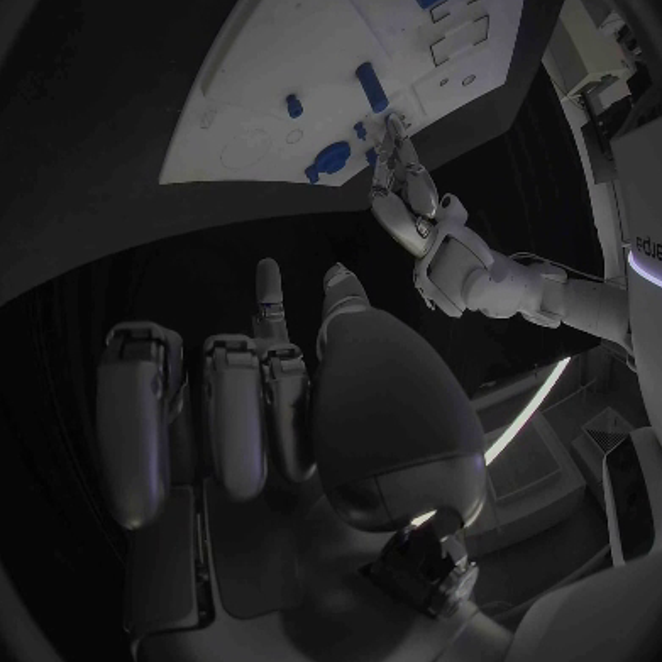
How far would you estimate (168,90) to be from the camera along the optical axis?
0.337ft

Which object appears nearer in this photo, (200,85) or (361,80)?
(200,85)

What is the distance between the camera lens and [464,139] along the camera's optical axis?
18.19 inches

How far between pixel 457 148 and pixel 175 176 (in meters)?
0.696

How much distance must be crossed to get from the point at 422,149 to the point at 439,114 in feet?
0.518

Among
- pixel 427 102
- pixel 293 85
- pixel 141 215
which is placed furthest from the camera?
pixel 427 102

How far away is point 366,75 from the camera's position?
149mm

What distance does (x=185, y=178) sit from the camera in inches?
7.81

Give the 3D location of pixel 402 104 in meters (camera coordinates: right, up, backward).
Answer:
(0.099, 0.242, -0.237)

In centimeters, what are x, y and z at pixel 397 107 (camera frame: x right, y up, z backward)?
(9.2, 23.8, -24.0)

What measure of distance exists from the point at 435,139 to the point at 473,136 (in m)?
0.162

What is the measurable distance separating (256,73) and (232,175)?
14.7cm

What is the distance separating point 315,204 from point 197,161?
0.356 meters

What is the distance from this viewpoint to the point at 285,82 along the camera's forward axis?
0.136 m

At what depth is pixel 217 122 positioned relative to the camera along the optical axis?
0.506 ft

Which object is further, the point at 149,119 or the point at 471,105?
the point at 471,105

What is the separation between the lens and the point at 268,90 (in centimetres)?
13.7

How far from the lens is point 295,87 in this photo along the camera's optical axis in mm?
146

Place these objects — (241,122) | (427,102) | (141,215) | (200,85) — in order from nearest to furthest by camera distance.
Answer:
(200,85) → (241,122) → (141,215) → (427,102)

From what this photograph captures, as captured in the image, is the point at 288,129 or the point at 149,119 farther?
the point at 288,129

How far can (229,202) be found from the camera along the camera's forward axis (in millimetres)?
310

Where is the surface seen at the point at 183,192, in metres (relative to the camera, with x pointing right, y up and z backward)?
(-0.182, 0.137, -0.224)

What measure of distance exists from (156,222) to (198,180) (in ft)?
0.294
